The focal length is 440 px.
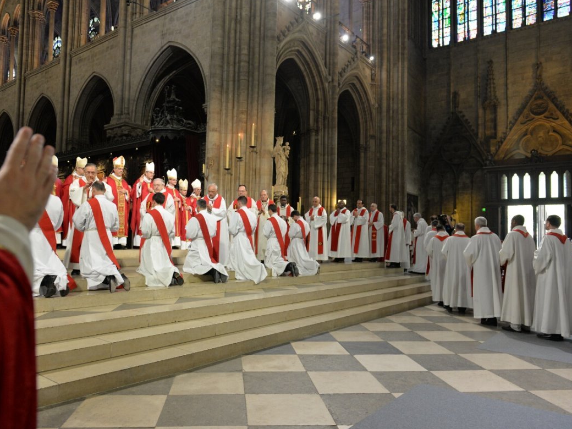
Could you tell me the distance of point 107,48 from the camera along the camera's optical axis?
1821 cm

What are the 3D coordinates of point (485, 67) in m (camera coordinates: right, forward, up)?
(10.92, 24.13, 8.03)

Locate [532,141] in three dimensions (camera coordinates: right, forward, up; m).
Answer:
(12.46, 22.37, 3.72)

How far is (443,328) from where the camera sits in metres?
7.23

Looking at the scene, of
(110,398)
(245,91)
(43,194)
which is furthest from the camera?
(245,91)

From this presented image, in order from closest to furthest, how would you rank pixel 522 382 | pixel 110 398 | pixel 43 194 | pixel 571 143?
pixel 43 194, pixel 110 398, pixel 522 382, pixel 571 143

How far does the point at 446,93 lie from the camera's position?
25463mm

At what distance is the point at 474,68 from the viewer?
80.2 feet

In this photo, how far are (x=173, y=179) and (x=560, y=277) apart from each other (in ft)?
24.3

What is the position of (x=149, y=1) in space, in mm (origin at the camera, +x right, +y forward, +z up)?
(-5603, 17708, 8711)

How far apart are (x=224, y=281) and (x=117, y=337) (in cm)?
297

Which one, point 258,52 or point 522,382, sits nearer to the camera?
point 522,382

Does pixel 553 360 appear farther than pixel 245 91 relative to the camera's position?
No

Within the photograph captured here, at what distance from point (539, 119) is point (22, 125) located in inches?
1045

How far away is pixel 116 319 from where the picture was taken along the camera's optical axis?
4727mm

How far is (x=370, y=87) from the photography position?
811 inches

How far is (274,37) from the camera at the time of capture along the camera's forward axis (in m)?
13.6

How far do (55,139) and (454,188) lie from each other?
23.0m

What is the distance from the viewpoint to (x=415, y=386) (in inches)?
166

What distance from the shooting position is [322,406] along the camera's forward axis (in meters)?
3.67

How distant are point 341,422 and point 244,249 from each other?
477 cm

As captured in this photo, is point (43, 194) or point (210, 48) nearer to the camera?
point (43, 194)

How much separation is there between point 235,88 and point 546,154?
16.9 metres
